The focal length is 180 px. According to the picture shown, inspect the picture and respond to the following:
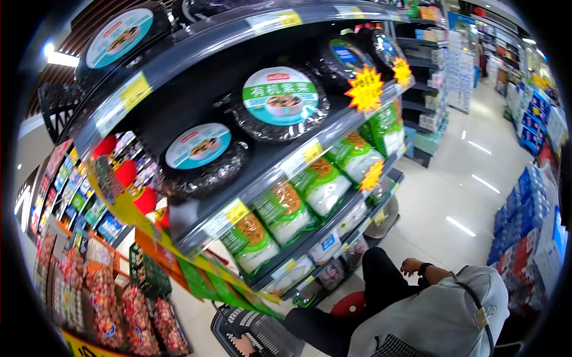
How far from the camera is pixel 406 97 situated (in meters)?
1.243

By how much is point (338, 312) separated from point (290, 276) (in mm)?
304

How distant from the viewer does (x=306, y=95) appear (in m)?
0.336

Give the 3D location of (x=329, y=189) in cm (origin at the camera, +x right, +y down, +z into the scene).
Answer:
(10.9, 1.4, 56.9)

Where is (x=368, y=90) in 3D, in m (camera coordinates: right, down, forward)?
(0.182, -0.233, 0.381)

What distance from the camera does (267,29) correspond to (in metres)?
0.180

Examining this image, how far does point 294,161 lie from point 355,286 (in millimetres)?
1036

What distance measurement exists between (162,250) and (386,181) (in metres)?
0.878

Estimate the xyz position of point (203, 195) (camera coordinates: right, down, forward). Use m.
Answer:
(-0.178, 0.021, 0.326)

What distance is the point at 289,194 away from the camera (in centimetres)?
51.7

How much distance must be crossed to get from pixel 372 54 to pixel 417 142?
4.399 ft

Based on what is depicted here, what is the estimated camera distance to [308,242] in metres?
0.542

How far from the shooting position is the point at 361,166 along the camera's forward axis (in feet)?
2.006

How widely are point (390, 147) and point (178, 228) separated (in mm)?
712

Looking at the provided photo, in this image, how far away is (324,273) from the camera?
2.805 ft

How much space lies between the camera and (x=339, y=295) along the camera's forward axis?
3.122ft

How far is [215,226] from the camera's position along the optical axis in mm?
288

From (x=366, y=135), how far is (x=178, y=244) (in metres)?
0.711
